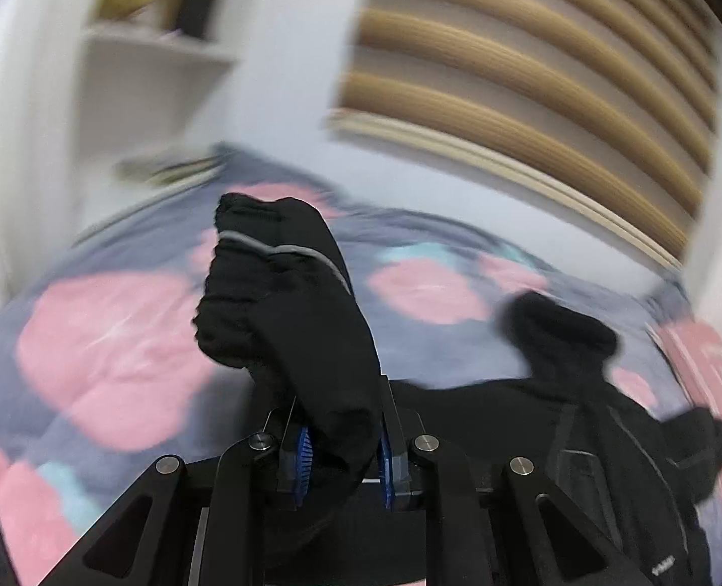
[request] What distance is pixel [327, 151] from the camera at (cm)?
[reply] 77.8 cm.
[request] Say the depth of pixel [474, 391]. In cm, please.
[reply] 36.1 cm.
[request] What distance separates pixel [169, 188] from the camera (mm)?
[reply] 590 mm.
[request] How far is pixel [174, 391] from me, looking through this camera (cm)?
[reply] 26.1 cm.
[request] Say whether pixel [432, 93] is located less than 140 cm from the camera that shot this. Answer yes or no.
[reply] Yes.
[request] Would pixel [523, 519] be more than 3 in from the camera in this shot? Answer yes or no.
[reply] No.
